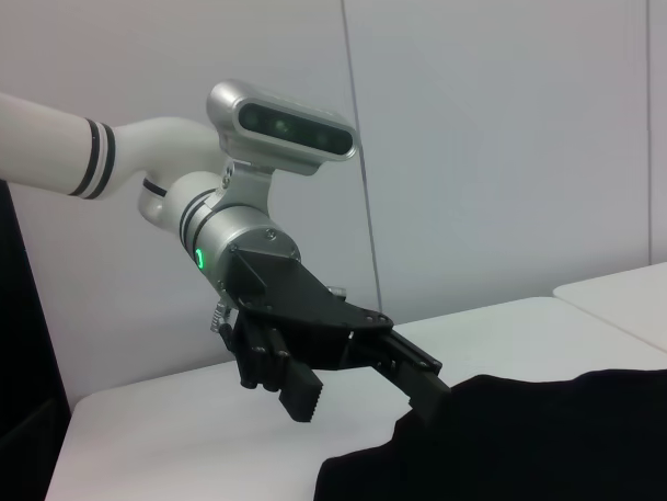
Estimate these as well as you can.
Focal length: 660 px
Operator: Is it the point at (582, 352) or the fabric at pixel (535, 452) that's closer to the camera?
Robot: The fabric at pixel (535, 452)
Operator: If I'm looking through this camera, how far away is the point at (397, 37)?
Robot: 0.805 m
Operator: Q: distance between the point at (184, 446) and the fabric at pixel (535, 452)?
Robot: 0.315 m
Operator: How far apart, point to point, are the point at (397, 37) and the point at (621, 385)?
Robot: 0.468 m
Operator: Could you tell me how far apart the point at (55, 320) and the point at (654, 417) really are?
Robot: 0.648 m
